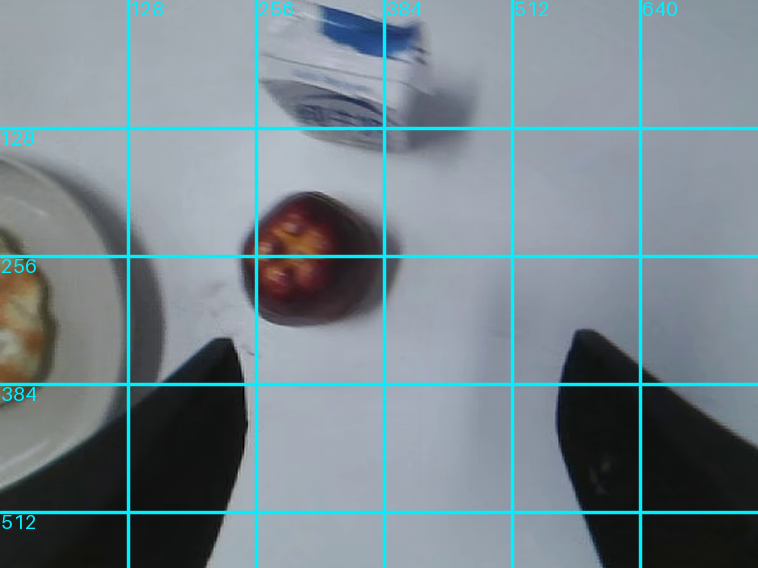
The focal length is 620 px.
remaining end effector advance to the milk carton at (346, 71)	6.6 in
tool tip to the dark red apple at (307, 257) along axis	6.0 in
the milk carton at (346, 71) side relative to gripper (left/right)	Left
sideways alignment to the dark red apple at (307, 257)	1.6 in to the left
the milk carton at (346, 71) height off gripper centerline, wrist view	1.4 in up
